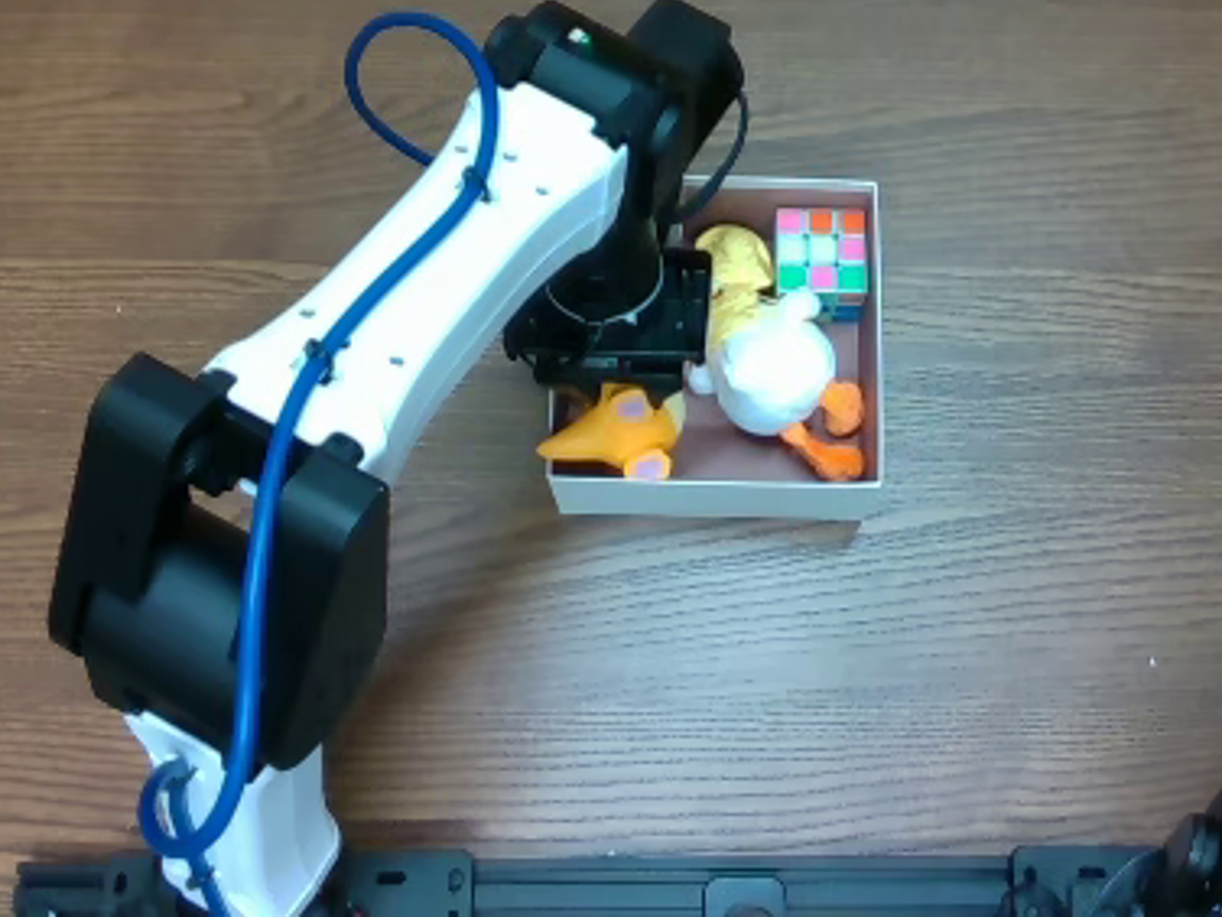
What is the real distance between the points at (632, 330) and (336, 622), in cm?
28.6
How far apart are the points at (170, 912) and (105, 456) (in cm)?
32.3
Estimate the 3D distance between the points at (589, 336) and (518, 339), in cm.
3.7
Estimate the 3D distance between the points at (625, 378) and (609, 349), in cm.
2.3
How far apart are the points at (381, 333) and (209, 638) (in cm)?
11.2
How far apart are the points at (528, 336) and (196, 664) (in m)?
0.29
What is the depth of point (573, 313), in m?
0.71
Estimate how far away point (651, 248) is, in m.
0.69
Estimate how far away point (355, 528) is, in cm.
43.9
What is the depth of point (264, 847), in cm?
60.4
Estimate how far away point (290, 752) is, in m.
0.48
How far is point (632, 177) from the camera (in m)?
0.59
